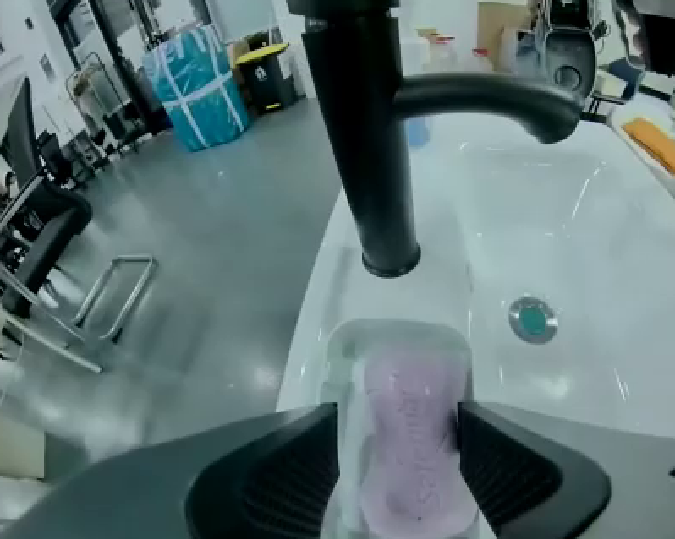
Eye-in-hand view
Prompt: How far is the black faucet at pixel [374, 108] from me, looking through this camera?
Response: ~10.1 centimeters.

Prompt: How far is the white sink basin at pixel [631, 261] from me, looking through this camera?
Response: ~16.2 centimeters.

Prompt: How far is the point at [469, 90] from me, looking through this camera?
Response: ~8.5 centimeters.

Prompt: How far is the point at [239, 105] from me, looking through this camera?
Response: ~192.2 centimeters.

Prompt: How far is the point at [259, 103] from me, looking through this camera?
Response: ~217.1 centimeters.

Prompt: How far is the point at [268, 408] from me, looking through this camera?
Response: ~65.3 centimeters.

